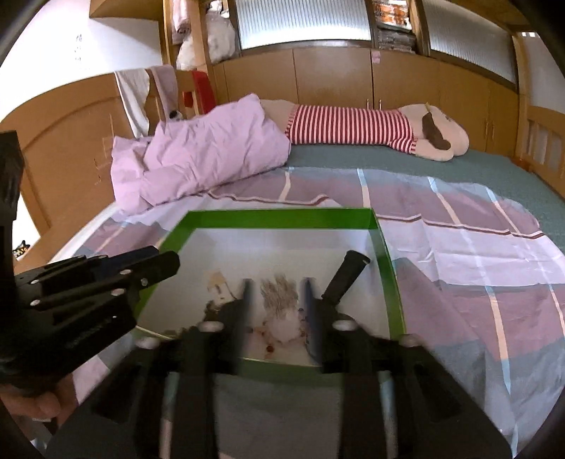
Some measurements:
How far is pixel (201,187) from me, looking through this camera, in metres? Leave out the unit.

0.529

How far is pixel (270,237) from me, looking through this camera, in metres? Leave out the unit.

0.318

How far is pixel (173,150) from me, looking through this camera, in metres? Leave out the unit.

0.532

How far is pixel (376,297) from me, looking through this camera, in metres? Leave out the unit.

0.229

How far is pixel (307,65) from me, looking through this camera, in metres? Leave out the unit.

0.837

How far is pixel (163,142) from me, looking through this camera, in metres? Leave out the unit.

0.534

